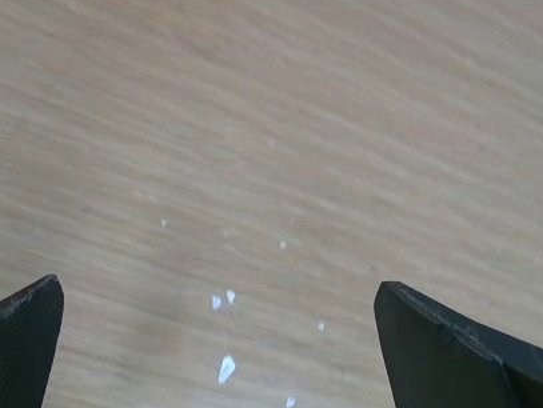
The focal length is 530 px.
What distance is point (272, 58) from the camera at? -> Maybe 38.9 cm.
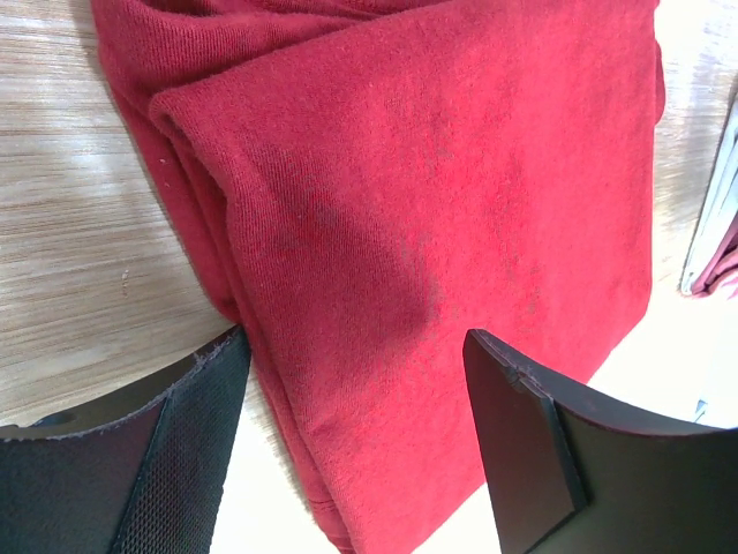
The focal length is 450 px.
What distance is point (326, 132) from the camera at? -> Maybe 11.3 cm.
